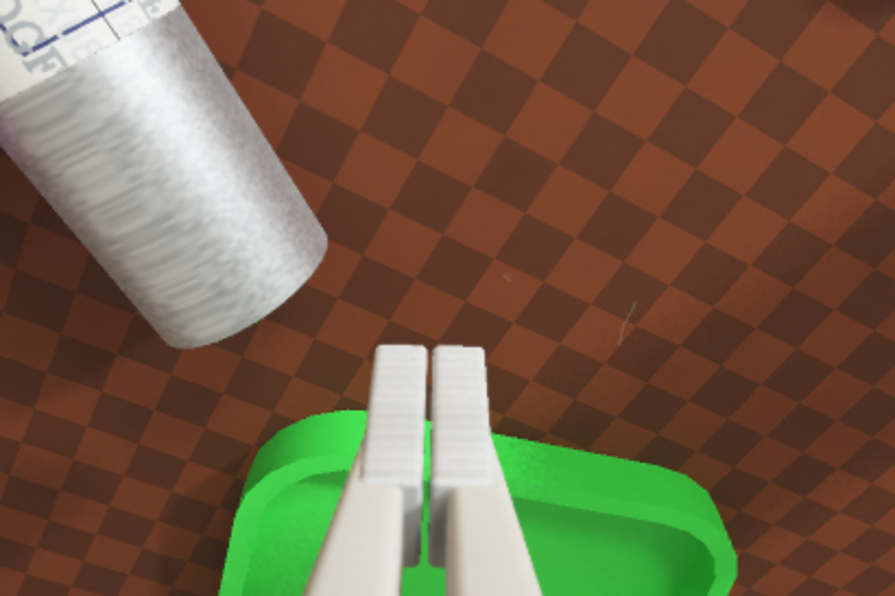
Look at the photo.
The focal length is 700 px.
What is the distance that the fingertips are from the battery?
It measures 5.5 centimeters.
From the tips of the fingers, how far is it to the tray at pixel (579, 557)?
Something like 11.7 centimeters.
In camera terms, does the TCP go up or down to point at the spot at pixel (679, 99)?
Direction: up.
Is the spot at pixel (679, 99) leftwards compared to the claw? Answer yes or no.
No.
Teleop check — nudging the hand 9.4 centimeters forward, would it still be short of the spot at pixel (679, 99)? Answer yes or no.
No.
